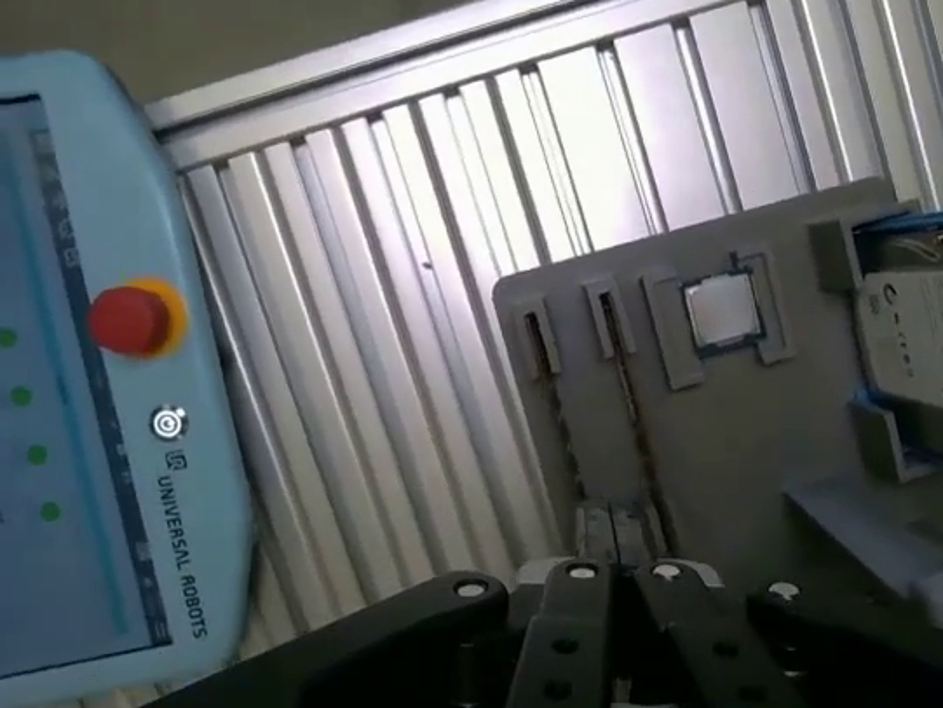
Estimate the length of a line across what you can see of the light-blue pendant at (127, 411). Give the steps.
Actual span ≈ 27.6 cm
Opposite edges: (127, 95), (127, 686)
Apparent span = 686 - 95 = 591 px
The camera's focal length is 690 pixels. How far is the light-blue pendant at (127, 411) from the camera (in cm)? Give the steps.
Distance = focal length × actual span / apparent span = 690 × 27.6 / 591 = 32.2 cm
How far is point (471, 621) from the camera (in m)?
0.10
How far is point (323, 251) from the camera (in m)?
0.34
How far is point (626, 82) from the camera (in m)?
0.34
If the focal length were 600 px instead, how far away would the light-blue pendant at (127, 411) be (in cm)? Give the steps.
Distance = focal length × actual span / apparent span = 600 × 27.6 / 591 = 28.0 cm
